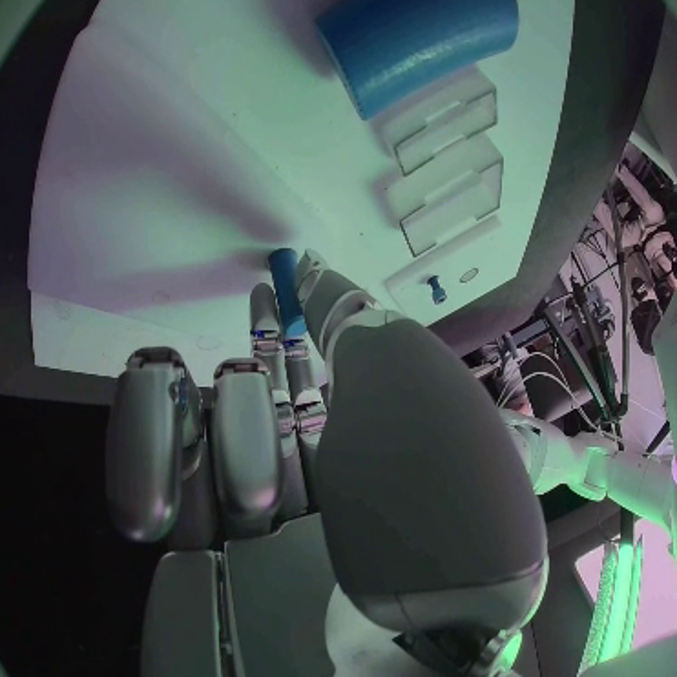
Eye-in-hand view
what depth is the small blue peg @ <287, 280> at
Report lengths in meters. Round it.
0.13
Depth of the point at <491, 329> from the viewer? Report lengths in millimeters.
521
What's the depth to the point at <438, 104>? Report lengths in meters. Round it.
0.09
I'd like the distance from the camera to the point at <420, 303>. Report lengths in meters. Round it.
0.26
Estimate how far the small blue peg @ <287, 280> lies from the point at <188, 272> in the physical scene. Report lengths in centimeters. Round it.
6
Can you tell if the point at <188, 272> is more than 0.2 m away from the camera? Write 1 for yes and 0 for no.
0
